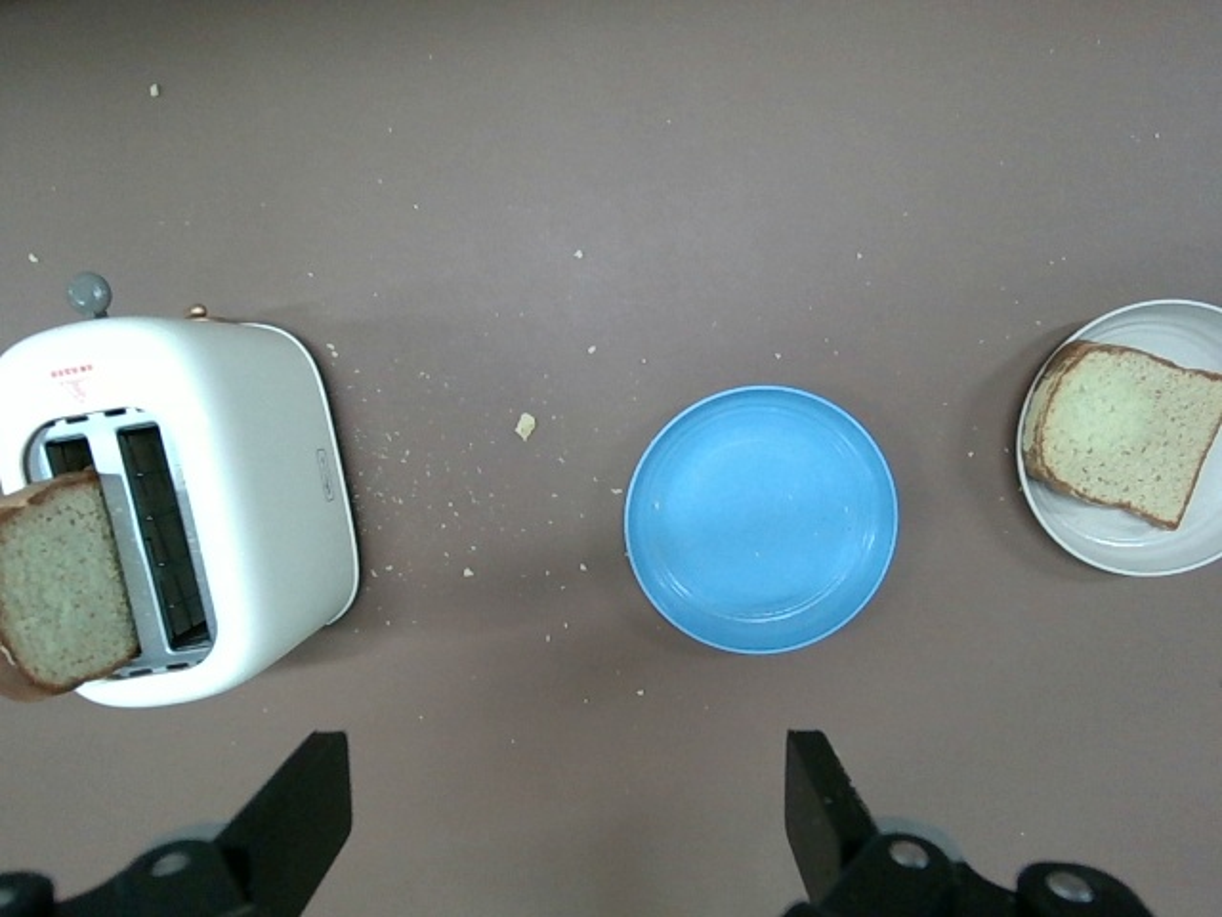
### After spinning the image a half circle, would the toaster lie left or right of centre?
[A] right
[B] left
[A]

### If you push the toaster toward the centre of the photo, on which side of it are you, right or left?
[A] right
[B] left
[B]

